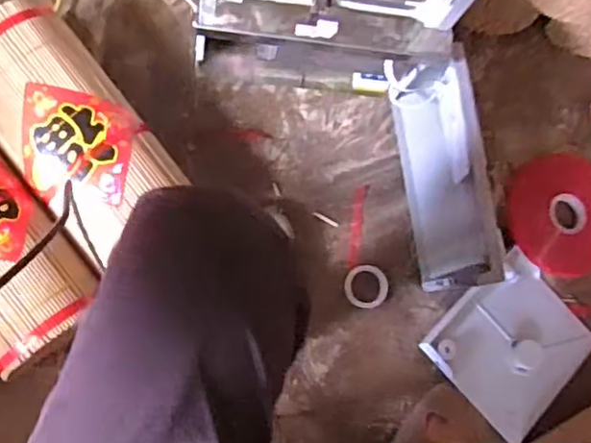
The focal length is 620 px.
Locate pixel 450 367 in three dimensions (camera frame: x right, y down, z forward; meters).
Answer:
(0.180, 0.174, 0.731)

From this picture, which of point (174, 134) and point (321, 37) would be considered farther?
point (174, 134)

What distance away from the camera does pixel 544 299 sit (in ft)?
2.63

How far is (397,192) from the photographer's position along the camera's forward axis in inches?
30.71

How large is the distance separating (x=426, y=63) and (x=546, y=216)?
27.0 cm

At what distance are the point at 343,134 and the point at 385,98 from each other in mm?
72

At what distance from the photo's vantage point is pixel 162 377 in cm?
28.0

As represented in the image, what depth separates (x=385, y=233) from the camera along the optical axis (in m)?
0.78

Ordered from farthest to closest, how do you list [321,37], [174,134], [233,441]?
[174,134] → [321,37] → [233,441]

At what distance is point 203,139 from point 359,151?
0.20 m

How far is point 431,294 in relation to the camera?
77.6cm

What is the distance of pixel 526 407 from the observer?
2.505 ft

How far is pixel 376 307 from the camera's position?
30.14 inches

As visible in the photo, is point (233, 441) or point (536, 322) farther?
point (536, 322)

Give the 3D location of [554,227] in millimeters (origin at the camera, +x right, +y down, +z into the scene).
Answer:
(327, 10, 815)

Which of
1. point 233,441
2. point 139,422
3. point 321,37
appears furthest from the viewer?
point 321,37

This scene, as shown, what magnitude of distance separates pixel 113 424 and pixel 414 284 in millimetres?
557

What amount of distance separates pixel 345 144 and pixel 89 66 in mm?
322

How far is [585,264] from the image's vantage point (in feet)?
2.72

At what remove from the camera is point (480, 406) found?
2.457 feet

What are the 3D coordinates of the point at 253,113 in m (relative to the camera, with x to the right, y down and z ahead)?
(-0.055, -0.133, 0.786)

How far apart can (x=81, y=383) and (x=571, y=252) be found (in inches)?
27.58
